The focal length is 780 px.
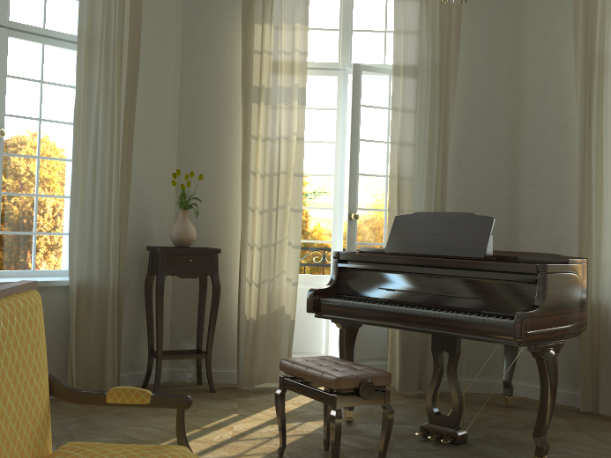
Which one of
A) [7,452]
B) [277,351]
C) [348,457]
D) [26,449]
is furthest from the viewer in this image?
[277,351]

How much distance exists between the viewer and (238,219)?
6468 millimetres

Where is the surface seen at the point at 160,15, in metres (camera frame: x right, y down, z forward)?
(-1.18, -1.74, 6.27)

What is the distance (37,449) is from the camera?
2453 millimetres

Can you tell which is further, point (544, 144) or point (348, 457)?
point (544, 144)

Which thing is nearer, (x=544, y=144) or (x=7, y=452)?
(x=7, y=452)

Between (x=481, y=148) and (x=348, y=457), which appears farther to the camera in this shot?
(x=481, y=148)

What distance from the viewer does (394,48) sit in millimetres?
6358

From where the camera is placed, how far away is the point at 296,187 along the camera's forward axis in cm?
631

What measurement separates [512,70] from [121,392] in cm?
490

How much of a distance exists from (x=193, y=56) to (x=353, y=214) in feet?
6.12

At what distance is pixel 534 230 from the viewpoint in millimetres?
6458

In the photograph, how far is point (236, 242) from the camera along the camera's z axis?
647 centimetres

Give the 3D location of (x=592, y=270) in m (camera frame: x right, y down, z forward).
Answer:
(2.15, 0.31, 6.00)

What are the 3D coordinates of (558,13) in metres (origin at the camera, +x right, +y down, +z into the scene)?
(2.03, -1.73, 6.35)

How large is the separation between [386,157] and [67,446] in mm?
4595

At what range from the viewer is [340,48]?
6.81m

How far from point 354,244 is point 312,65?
1.61m

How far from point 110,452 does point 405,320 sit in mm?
2542

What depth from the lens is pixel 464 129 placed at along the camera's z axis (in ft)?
21.5

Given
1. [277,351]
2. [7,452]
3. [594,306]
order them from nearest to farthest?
[7,452] < [594,306] < [277,351]

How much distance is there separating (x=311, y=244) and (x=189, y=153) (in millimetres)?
1325

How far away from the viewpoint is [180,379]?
643 cm
